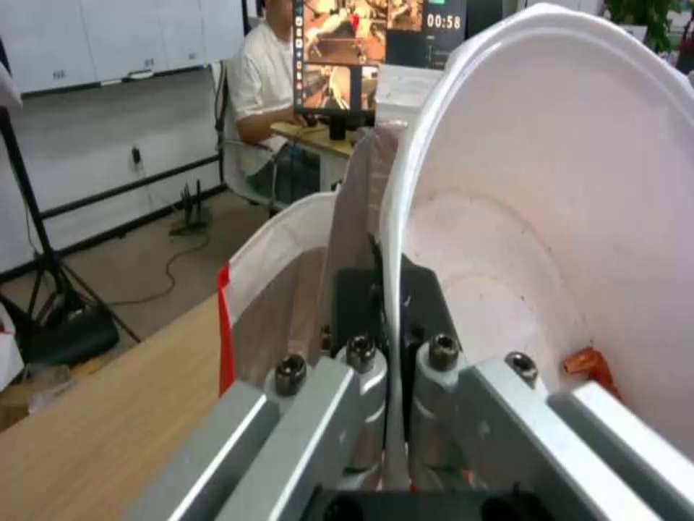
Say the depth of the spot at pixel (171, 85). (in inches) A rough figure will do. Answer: 106 in
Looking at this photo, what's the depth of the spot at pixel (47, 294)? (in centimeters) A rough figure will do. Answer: 200 cm
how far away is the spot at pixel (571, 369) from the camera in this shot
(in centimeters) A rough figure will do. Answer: 21 cm
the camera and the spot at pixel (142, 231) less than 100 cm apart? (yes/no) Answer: no
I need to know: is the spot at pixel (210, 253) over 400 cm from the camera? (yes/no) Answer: no
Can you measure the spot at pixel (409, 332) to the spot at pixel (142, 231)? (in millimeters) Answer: 3027 mm
